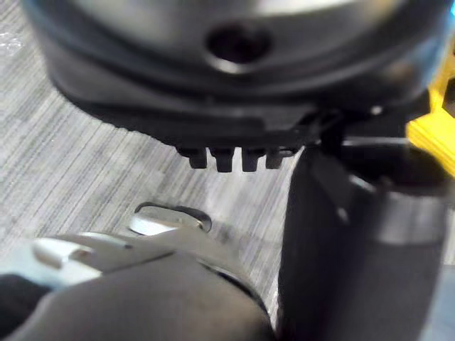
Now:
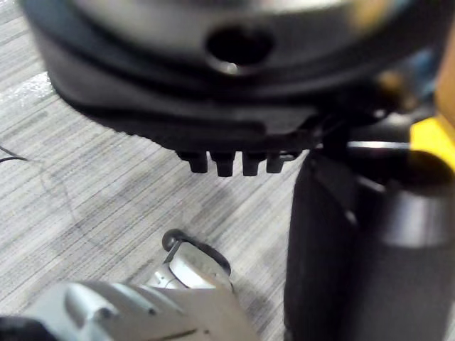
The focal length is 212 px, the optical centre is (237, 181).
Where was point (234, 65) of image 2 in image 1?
moved
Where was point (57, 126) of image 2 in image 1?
out of view
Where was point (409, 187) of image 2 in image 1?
on the gripper
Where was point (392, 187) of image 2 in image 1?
on the gripper
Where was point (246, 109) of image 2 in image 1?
on the gripper
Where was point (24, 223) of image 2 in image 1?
[4, 249]
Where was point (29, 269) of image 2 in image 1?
hidden
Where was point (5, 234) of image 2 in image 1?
out of view
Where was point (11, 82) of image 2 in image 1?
out of view
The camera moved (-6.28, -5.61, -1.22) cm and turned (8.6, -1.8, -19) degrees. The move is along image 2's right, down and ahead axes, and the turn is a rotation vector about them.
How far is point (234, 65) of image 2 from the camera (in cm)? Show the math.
Match in image 1: it moved, so can't triangulate
Depth ≈ 4.8 cm
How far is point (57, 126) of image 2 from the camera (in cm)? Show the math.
Match in image 1: out of view, so can't triangulate
Depth ≈ 59.0 cm
